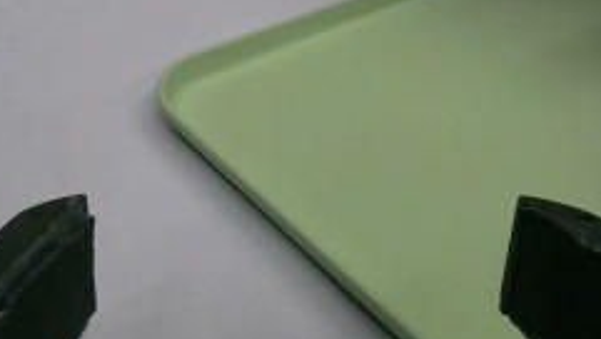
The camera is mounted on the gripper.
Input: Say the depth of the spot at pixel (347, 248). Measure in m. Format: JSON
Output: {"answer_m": 0.207}
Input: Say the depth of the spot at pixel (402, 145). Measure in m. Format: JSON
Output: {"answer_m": 0.253}
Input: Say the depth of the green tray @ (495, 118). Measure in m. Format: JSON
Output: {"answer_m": 0.275}
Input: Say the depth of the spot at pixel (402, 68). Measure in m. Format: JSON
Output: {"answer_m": 0.299}
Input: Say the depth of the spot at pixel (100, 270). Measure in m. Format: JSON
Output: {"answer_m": 0.190}
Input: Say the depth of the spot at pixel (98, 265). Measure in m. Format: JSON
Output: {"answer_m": 0.192}
